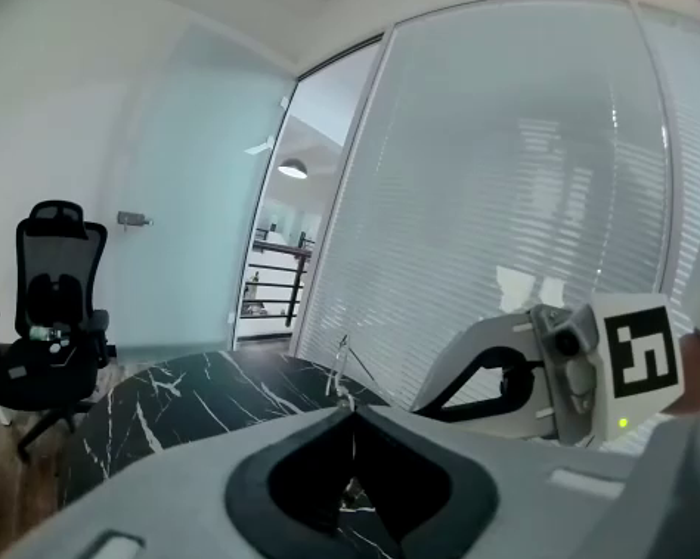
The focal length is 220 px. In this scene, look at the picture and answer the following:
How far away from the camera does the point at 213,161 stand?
1283mm

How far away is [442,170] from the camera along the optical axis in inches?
25.81

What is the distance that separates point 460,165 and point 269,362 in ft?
2.869

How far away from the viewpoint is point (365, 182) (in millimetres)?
859

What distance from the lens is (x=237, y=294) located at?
1.687 metres

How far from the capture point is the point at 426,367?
0.624 m

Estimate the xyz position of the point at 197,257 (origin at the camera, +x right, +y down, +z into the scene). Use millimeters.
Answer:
(-1057, -170, 1388)

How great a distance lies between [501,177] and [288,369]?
0.867 metres

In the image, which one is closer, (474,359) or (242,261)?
(474,359)

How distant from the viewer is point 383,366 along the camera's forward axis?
72.4 cm

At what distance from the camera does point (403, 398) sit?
2.144 ft

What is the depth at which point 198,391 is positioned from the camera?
0.457m

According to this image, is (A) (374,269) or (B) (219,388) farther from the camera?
(A) (374,269)

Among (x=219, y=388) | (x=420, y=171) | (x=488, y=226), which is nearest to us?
(x=219, y=388)

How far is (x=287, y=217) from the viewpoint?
2459 mm

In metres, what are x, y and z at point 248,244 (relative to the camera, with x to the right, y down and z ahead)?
(-0.774, -0.280, 1.638)

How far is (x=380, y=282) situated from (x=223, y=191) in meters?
1.318

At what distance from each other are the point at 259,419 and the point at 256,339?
1.809 metres

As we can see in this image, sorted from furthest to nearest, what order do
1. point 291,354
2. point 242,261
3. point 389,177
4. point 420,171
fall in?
point 242,261
point 291,354
point 389,177
point 420,171

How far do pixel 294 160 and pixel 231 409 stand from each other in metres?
2.430

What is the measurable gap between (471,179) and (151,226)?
5.487 ft

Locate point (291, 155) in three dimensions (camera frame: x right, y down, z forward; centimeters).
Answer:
(-63.8, -137.1, 228.8)

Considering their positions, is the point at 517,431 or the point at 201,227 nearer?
the point at 517,431
